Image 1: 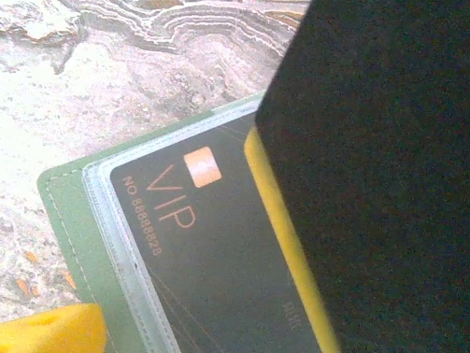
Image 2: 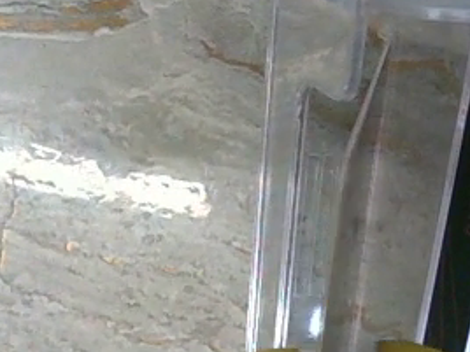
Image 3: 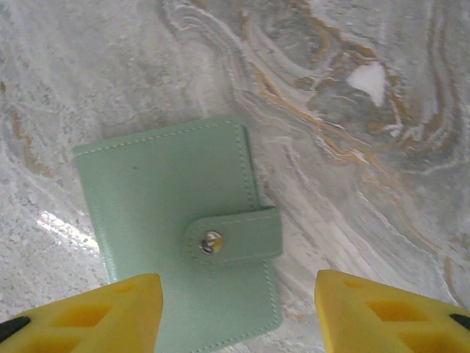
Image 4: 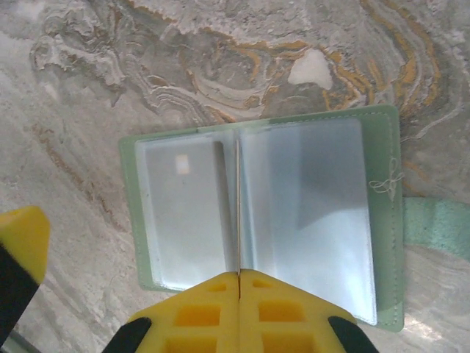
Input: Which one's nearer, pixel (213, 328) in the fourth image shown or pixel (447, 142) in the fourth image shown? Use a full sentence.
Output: Of pixel (213, 328) in the fourth image shown and pixel (447, 142) in the fourth image shown, the one in front from the camera's view is pixel (213, 328) in the fourth image shown.
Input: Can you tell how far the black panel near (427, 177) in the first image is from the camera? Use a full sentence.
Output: Looking through the camera, the black panel near (427, 177) in the first image is about 32 mm away.
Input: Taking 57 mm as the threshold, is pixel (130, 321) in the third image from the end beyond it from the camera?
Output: Yes.
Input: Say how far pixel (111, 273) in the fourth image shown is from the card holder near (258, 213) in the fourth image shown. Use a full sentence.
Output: The distance separating pixel (111, 273) in the fourth image shown and the card holder near (258, 213) in the fourth image shown is roughly 137 mm.
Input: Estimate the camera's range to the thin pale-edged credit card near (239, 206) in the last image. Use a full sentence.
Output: The picture puts the thin pale-edged credit card near (239, 206) in the last image at a depth of 161 mm.
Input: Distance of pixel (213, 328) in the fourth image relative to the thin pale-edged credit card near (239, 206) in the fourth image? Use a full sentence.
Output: The distance of the thin pale-edged credit card near (239, 206) in the fourth image from pixel (213, 328) in the fourth image is about 102 mm.
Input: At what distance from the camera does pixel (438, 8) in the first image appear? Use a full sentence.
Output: The picture puts pixel (438, 8) in the first image at a depth of 28 mm.
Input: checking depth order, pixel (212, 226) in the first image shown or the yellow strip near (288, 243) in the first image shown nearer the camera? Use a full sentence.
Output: Between the yellow strip near (288, 243) in the first image shown and pixel (212, 226) in the first image shown, the nearer to the camera turns out to be the yellow strip near (288, 243) in the first image shown.
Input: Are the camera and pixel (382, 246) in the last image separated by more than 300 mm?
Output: No.
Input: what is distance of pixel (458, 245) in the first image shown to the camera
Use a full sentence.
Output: As far as I can tell, pixel (458, 245) in the first image shown is 31 mm from the camera.
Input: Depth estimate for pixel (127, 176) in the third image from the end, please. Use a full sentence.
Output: Pixel (127, 176) in the third image from the end lies at roughly 123 mm from the camera.
